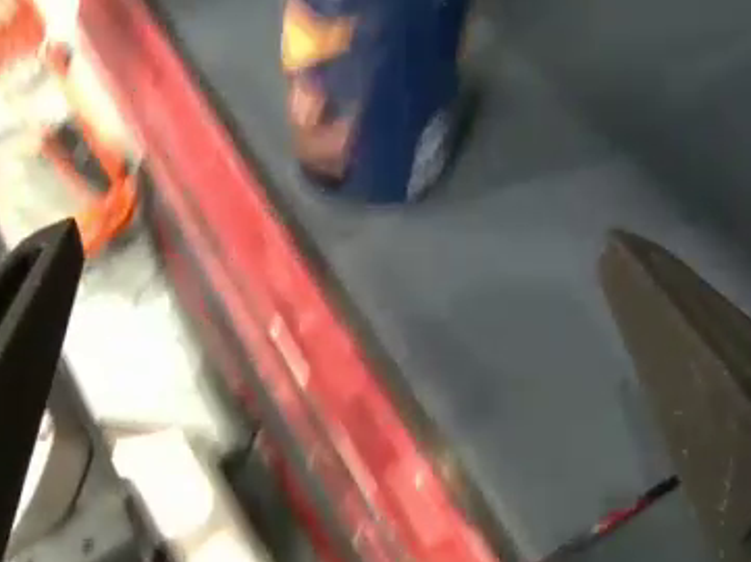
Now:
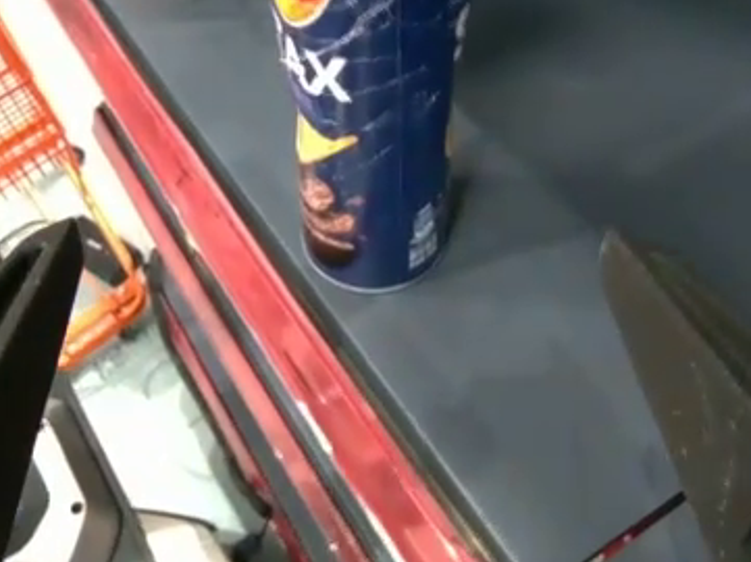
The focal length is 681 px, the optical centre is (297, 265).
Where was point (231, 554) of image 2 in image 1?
[220, 463]
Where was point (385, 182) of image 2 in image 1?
[385, 93]
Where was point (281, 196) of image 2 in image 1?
[267, 106]
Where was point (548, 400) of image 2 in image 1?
[552, 344]
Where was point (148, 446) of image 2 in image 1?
[135, 357]
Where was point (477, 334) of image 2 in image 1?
[478, 268]
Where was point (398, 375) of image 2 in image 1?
[389, 311]
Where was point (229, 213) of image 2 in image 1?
[208, 124]
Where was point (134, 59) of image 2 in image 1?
out of view
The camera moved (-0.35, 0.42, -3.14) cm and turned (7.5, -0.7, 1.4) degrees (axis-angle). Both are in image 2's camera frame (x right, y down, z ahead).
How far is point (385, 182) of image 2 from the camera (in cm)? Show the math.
Same point in image 1: (385, 93)
Lens distortion: small
Corrected for the turn = (385, 93) rotated by (-7.5, 0.7, -1.4) degrees = (388, 183)
Shift in x = 388 − 385 = 3 px, too small to triangulate
Depth ≈ 24.3 cm
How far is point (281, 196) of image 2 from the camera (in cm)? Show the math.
Same point in image 1: (267, 106)
Lens distortion: small
Corrected for the turn = (267, 106) rotated by (-7.5, 0.7, -1.4) degrees = (273, 198)
Shift in x = 273 − 281 = -8 px, too small to triangulate
Depth ≈ 34.4 cm
